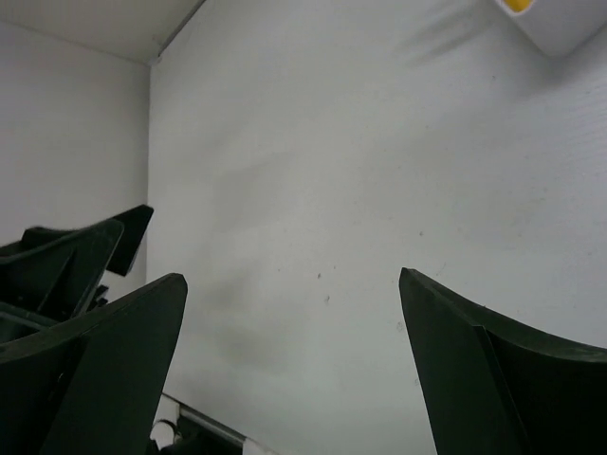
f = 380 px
In camera coordinates, the white divided container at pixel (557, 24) has a depth of 21.1 cm.
The horizontal offset in the image from the tool tip to the white divided container is 15.0 cm to the right.
